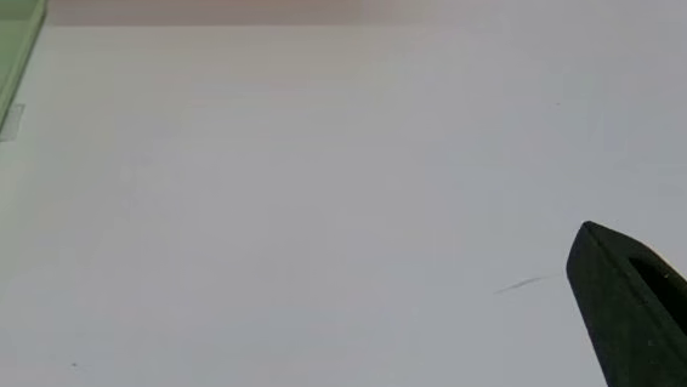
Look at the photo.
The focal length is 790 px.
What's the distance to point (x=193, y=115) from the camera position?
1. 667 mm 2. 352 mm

2.

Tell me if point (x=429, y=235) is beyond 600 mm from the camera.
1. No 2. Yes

1.

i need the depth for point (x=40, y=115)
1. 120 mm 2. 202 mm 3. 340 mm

3.

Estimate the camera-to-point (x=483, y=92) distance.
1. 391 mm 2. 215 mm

1.

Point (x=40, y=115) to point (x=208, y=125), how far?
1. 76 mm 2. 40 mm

1.

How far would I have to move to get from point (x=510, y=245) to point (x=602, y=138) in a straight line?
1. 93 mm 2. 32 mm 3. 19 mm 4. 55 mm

1.

